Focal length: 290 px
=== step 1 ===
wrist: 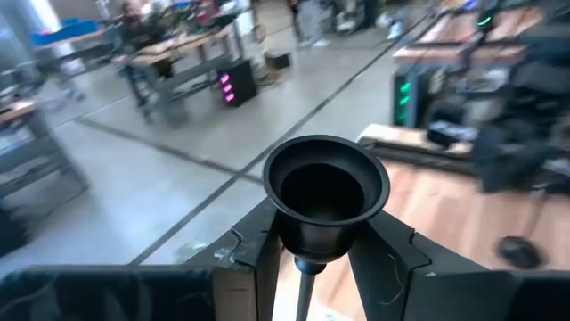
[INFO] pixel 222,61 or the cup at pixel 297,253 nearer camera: The cup at pixel 297,253
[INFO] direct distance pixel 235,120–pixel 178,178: 1.16 meters
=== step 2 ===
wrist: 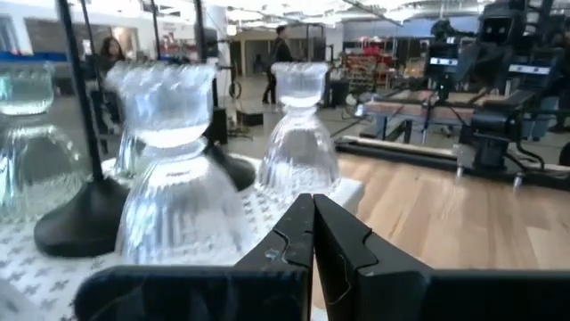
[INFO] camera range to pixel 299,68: 0.20 meters
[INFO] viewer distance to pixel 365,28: 4.48 meters
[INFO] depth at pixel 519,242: 0.41 meters
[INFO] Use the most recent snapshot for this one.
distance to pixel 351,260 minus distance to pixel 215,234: -0.11 meters
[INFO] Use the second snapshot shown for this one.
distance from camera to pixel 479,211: 0.50 meters
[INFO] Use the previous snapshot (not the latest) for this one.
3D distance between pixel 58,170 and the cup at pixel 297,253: 3.42 meters
